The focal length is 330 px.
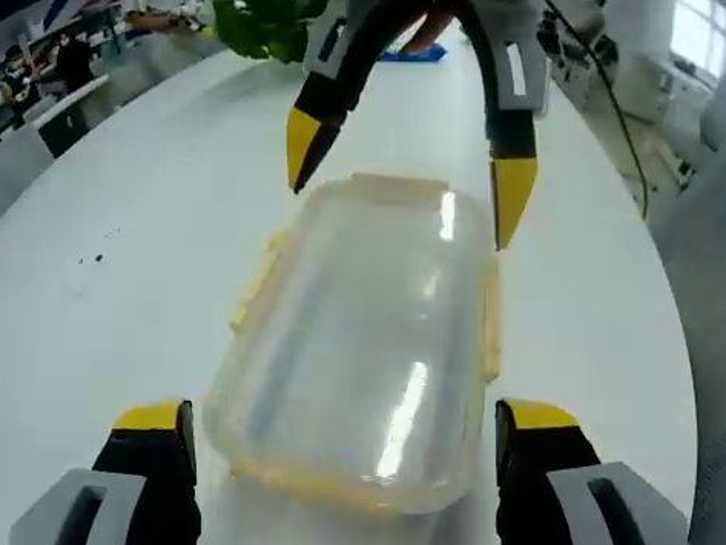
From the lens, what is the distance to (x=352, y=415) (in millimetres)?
174

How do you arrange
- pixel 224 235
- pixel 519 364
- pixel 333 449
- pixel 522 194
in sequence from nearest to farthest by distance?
1. pixel 522 194
2. pixel 333 449
3. pixel 519 364
4. pixel 224 235

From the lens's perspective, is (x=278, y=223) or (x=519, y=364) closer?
(x=519, y=364)

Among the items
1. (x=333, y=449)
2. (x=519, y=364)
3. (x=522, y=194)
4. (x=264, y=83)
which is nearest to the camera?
(x=522, y=194)

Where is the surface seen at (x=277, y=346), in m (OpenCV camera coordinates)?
(-0.055, 0.048, 0.201)

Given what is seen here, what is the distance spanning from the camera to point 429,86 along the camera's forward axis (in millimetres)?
501

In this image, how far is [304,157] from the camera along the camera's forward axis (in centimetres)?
16.6

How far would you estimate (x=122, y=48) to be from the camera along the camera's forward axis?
2.392 m

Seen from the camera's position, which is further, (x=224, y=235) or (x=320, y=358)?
(x=224, y=235)

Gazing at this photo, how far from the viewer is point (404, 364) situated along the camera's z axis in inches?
7.69

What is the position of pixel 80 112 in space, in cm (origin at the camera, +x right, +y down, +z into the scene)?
(-262.6, -144.9, 188.0)

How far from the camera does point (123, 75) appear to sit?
190.0cm

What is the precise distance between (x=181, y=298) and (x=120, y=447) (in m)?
0.197

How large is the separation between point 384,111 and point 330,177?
18.1 centimetres

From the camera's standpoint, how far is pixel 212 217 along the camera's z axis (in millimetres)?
300

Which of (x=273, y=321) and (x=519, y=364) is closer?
(x=519, y=364)

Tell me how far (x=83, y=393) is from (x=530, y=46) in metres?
0.371

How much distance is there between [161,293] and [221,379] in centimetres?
10.9

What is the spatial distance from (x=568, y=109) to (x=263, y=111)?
0.546 metres

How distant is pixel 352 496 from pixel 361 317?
0.380 ft

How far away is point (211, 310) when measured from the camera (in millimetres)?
229

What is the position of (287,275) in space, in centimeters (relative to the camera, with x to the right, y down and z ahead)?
(-5.6, 0.3, 23.9)

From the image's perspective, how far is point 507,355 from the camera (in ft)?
0.637
